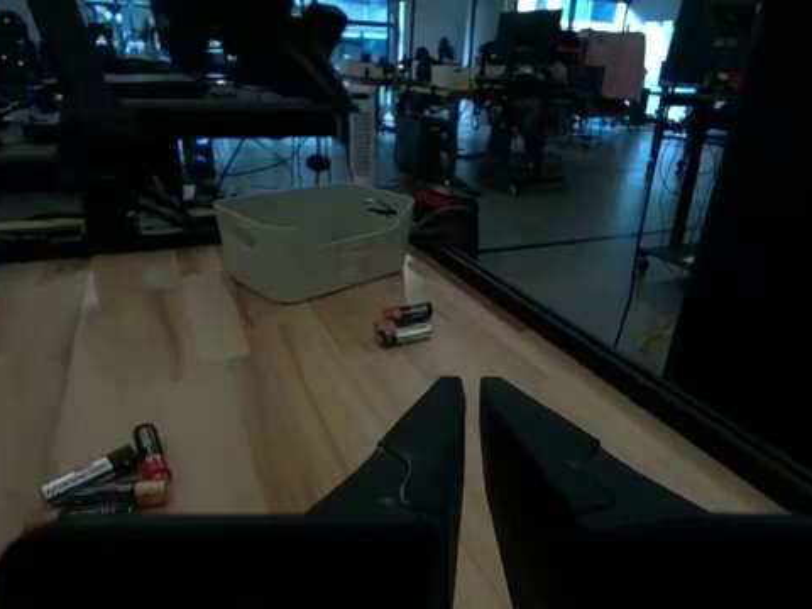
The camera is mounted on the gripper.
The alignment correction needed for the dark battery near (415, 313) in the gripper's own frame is 0.5 inches left and 5.1 inches down.
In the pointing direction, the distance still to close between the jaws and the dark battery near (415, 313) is 15.1 inches.
